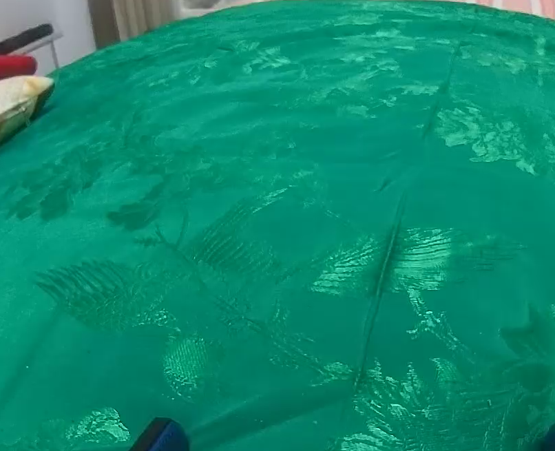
| distance camera to the spot at pixel (459, 224) | 15 centimeters. |
| the spot at pixel (251, 421) depth (from camera) | 10 centimeters. |
| range the spot at pixel (239, 90) to the spot at pixel (459, 224) | 22 centimeters. |
| extra camera distance the spot at pixel (84, 103) compared to the spot at pixel (239, 90) | 8 centimeters. |
| lens-to-spot at pixel (496, 381) distance | 9 centimeters. |
